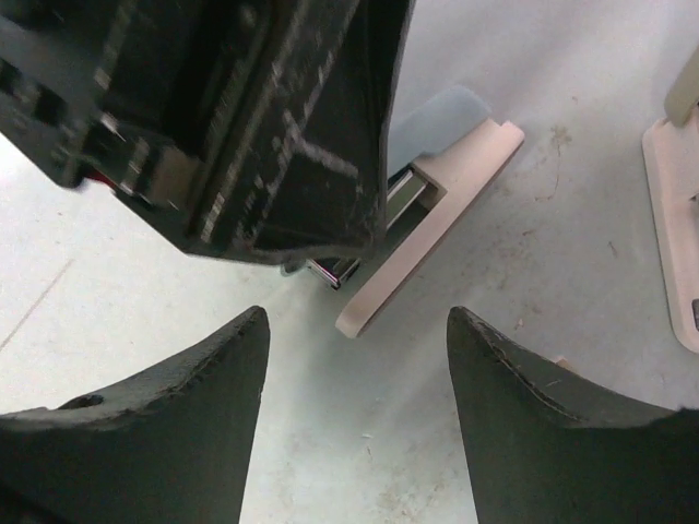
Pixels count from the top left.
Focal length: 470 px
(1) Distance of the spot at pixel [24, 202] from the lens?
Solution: 7.2 in
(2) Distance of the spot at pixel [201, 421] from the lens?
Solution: 3.5 in
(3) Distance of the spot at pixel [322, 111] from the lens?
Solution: 3.9 in
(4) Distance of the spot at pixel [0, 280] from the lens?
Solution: 6.8 in
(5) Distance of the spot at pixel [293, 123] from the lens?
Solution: 3.1 in
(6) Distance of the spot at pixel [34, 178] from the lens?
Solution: 7.4 in
